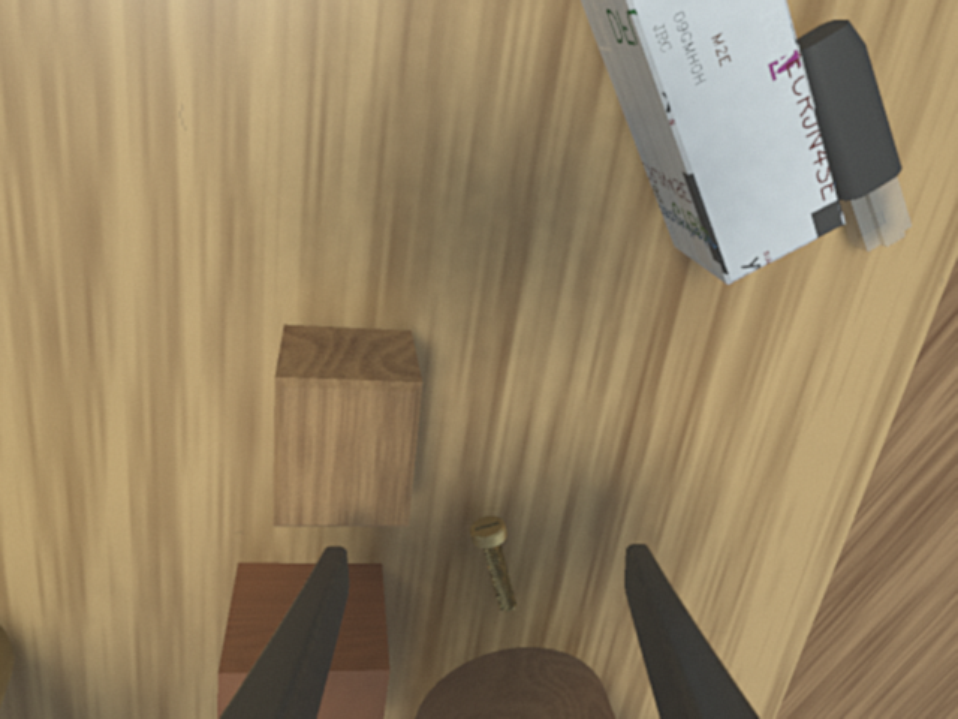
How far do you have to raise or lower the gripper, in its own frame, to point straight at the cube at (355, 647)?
That's 1.4 inches down, gripper frame.
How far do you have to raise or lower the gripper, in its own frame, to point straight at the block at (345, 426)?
That's 0.9 inches up, gripper frame.
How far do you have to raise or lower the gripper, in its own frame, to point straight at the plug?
That's 3.0 inches up, gripper frame.
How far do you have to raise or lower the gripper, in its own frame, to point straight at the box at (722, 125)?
That's 3.1 inches up, gripper frame.
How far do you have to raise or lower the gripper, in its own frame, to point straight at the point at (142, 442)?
That's 0.3 inches up, gripper frame.
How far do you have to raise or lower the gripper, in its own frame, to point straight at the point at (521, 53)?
That's 3.7 inches up, gripper frame.
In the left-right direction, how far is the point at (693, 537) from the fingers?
It comes to 2.4 inches right.
